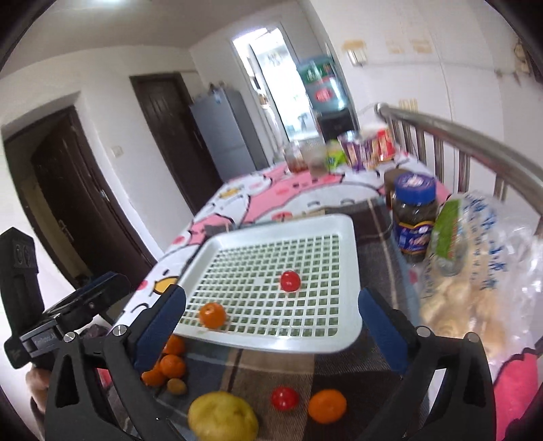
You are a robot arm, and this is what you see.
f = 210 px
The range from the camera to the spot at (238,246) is 18.0 inches.
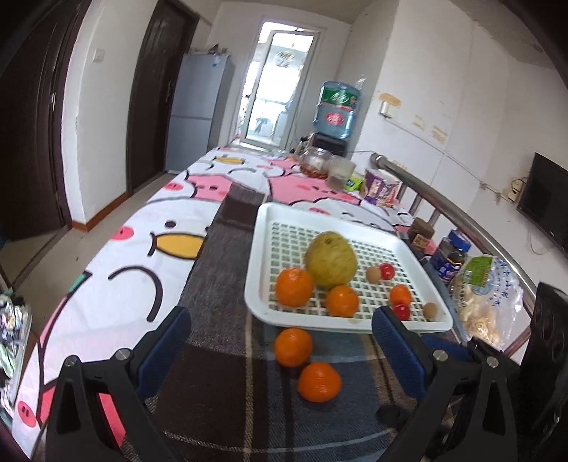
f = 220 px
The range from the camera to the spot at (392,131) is 43.3 inches.
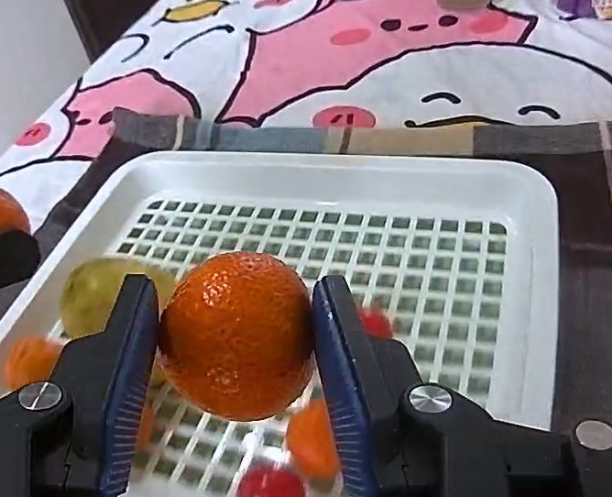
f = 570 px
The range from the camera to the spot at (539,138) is 15.8 inches.
